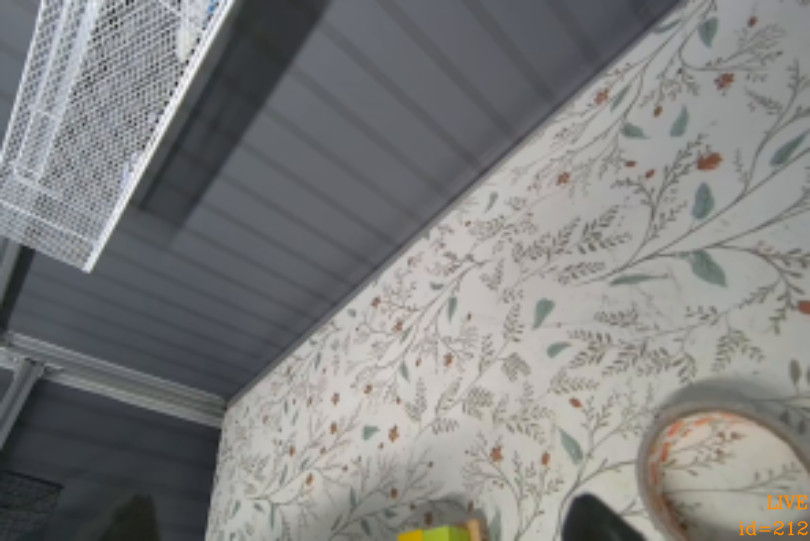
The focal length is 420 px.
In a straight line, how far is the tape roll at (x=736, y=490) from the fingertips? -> 289 millimeters
